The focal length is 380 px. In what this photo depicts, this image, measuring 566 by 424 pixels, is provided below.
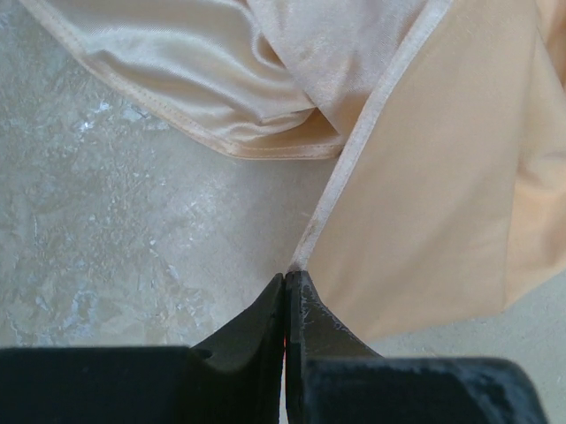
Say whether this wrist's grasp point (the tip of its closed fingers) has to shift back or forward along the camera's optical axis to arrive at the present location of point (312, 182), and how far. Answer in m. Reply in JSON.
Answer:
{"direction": "forward", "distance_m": 0.049}

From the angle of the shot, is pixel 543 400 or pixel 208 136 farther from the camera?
pixel 543 400

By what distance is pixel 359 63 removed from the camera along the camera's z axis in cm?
15.5

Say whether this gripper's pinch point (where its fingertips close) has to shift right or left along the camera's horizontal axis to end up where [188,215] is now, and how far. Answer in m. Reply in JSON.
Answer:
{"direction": "left", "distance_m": 0.052}

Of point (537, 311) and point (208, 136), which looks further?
point (537, 311)

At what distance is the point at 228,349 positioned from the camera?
78 mm

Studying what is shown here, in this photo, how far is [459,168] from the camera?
16.3cm

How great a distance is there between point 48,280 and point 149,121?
0.334 feet

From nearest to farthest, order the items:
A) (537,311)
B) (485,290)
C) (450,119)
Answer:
(450,119) < (485,290) < (537,311)

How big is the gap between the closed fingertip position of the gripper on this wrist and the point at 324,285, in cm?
3.5

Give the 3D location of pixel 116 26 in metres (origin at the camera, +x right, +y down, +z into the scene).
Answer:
(-0.074, -0.083, 0.175)

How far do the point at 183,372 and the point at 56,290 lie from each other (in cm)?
20.7

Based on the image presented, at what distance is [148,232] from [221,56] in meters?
0.096

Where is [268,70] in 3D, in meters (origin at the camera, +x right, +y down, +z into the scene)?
(-0.006, -0.064, 0.174)

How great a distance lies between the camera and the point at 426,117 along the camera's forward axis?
15.2 centimetres

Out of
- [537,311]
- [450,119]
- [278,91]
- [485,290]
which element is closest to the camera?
[450,119]

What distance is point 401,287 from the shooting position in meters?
0.190

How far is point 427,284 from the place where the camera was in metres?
0.192

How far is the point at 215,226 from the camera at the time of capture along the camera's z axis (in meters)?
0.203

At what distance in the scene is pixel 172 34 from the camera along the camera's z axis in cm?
17.4

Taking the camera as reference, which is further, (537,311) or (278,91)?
(537,311)

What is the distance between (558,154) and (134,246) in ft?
0.724

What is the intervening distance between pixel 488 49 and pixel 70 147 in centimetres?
19.3

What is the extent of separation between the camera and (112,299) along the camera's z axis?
0.212 meters

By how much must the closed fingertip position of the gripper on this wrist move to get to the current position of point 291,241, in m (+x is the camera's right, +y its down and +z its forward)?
(0.001, -0.010, 0.057)

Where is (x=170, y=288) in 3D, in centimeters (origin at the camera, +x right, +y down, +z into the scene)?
(-6.1, 4.2, 21.1)
